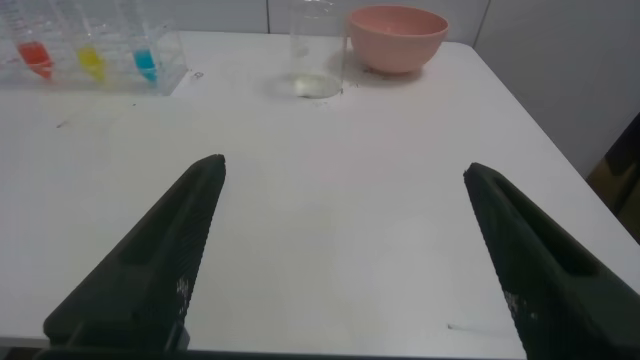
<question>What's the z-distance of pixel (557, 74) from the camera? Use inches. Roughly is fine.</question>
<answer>26 inches</answer>
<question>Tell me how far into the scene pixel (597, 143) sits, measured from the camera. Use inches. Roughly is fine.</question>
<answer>31 inches</answer>
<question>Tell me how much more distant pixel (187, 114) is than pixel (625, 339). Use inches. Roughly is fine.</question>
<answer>14 inches</answer>
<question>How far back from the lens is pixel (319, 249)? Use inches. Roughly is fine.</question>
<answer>10 inches</answer>
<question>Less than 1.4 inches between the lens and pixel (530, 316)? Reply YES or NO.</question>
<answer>NO</answer>
